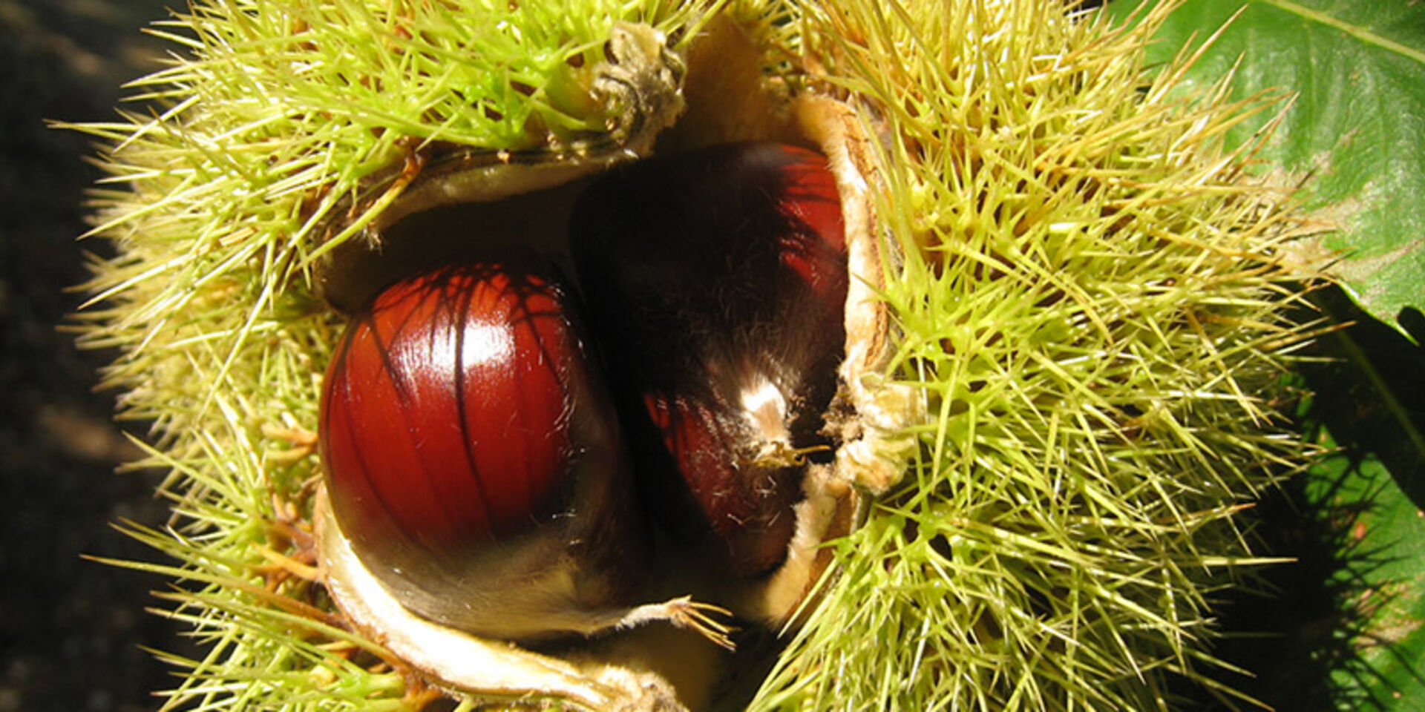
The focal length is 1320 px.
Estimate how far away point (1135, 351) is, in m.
0.08
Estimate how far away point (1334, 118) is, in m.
0.10
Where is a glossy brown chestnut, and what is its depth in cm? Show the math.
Location: (720, 332)
Edges: (707, 148), (737, 571)
Span in the image = sqrt((737 - 707)**2 + (571 - 148)**2) = 424 px
Physical span ~ 2.8 cm
Depth = focal length * physical span / span in the image = 1320 * 2.8 / 424 = 8.7 cm
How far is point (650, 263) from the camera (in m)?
0.09
